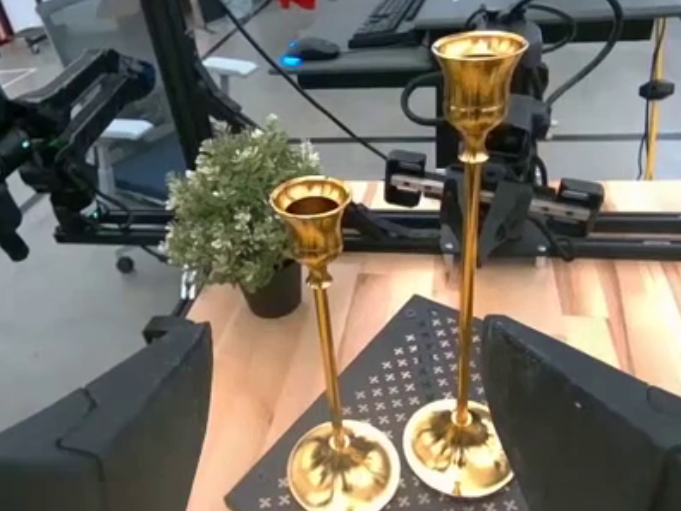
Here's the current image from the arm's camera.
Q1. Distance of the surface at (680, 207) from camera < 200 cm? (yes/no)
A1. Yes.

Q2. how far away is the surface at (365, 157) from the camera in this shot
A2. 274.7 cm.

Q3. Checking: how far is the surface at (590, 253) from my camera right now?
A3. 69.2 cm.

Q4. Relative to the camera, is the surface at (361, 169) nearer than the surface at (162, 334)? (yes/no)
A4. No.

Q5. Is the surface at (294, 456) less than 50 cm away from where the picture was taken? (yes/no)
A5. Yes.

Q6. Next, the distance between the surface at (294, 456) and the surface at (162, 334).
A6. 36.2 cm.

